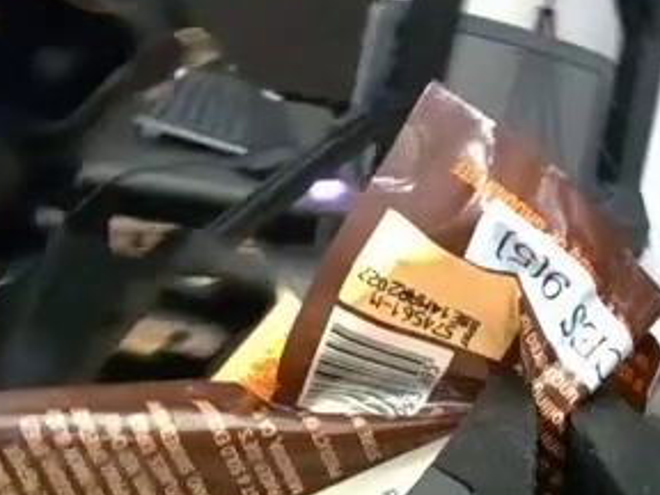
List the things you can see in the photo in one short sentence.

There is a brown and orange packet with a barcode and a white handwritten label, dark gripper fingers, and blurry dark equipment behind.

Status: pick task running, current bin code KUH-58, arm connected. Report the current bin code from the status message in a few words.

Bin code KUH-58

Is the crinkly brown-orange sachet at (402, 342) nearer than 60mm to the camera or not? Answer in JSON.

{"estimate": false}

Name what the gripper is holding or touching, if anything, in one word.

Packet

How much farther off is pixel (163, 143) than pixel (409, 248) (millimetres)? Answer in JSON.

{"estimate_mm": 812}

what is distance of pixel (360, 266) to the camera
I need it in millimetres. Answer in JSON.

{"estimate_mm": 107}

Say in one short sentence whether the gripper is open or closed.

The gripper is mostly closed, with its fingers pinching something.

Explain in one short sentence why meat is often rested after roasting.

Resting lets the juices settle back into the meat so it stays moist when cut.

